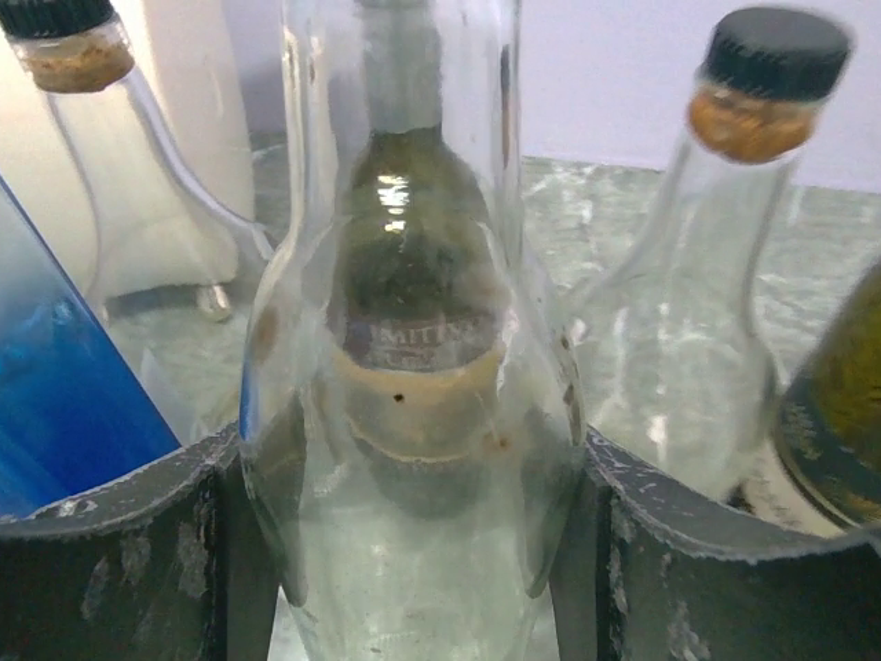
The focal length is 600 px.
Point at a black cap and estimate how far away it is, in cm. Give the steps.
Location: (777, 54)
Edge pixels: (715, 32), (841, 74)
Size in pixels = √((841 − 715)² + (74 − 32)²) = 133 px
Physical size ≈ 2.7 cm
Distance = focal length × physical size ÷ size in pixels = 600 × 2.7 ÷ 133 = 12.2 cm
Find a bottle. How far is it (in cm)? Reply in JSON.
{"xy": [672, 351], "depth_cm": 18.6}
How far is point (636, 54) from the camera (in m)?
0.467
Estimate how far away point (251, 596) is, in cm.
10.0
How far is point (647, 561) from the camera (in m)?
0.063
